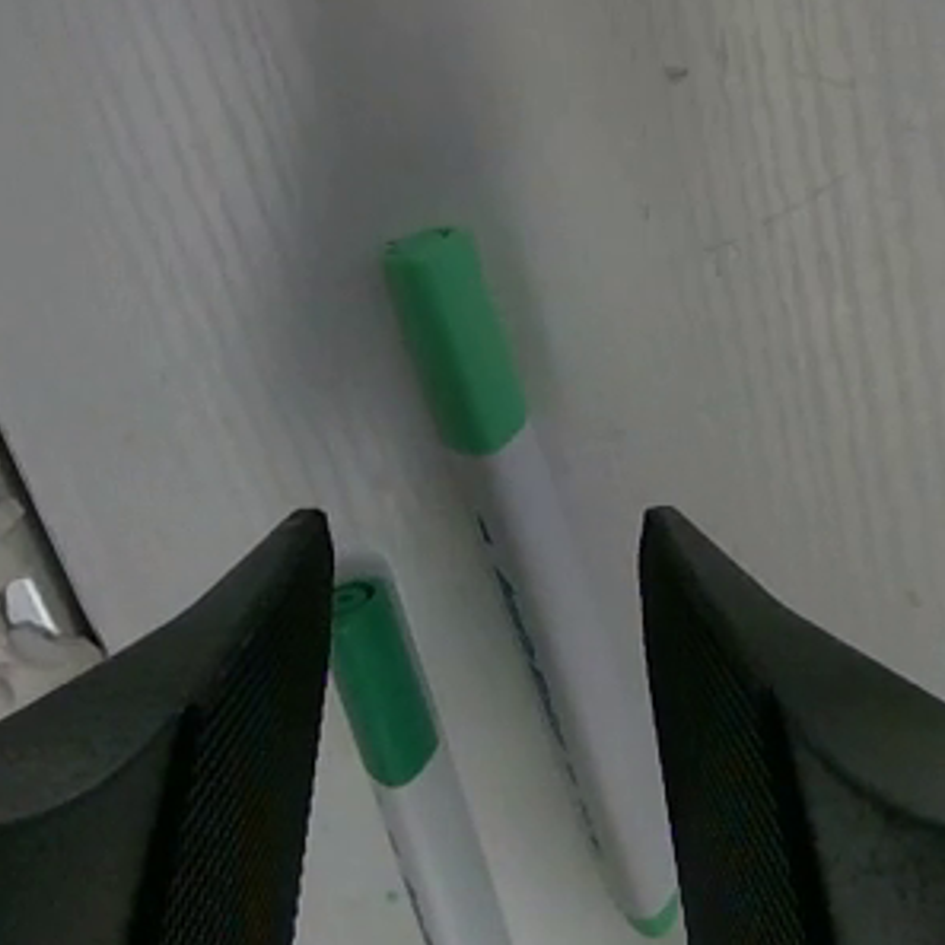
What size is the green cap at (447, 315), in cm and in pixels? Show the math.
Actual size ≈ 3.2 cm
Edge pixels: (421, 235), (492, 449)
Apparent size = √((492 − 421)² + (449 − 235)²) = 225 px
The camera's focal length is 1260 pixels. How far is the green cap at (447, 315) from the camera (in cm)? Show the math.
Depth = focal length × actual size / apparent size = 1260 × 3.2 / 225 = 17.9 cm
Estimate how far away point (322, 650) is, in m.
0.139
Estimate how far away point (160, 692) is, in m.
0.090
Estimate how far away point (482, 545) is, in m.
0.189
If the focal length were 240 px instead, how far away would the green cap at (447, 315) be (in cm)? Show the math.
Depth = focal length × actual size / apparent size = 240 × 3.2 / 225 = 3.4 cm
